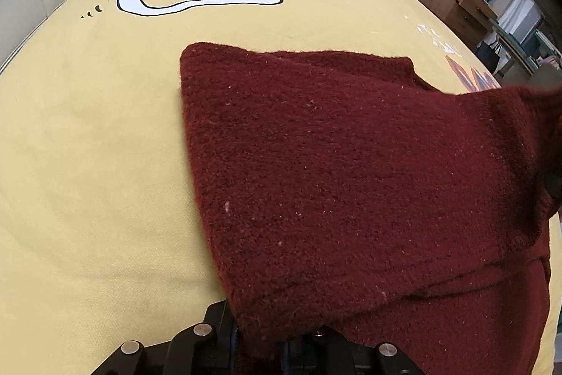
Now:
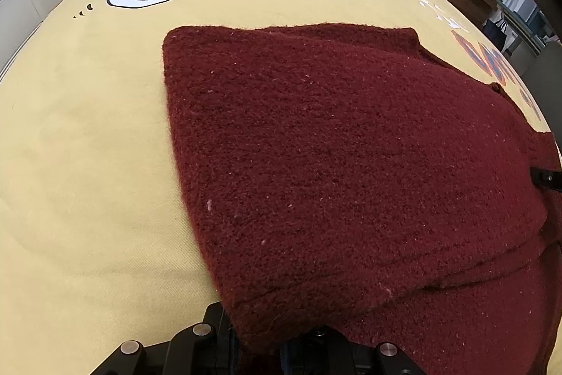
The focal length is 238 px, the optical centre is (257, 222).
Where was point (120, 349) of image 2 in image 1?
on the gripper
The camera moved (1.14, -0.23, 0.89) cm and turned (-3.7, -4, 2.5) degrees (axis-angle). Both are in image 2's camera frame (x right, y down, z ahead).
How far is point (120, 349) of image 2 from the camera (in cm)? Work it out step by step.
Same point in image 1: it moves with the camera, so can't triangulate
Depth by eye ≈ 6.3 cm
